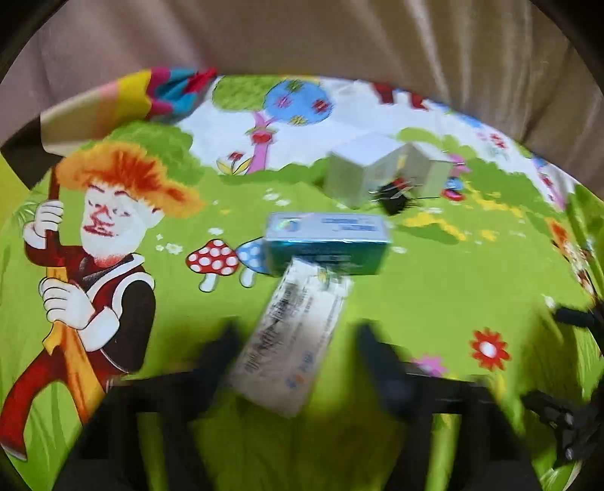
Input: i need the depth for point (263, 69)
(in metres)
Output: 0.260
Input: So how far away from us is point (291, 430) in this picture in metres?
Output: 0.091
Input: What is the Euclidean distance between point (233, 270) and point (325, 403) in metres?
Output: 0.097
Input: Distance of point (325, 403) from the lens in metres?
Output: 0.100
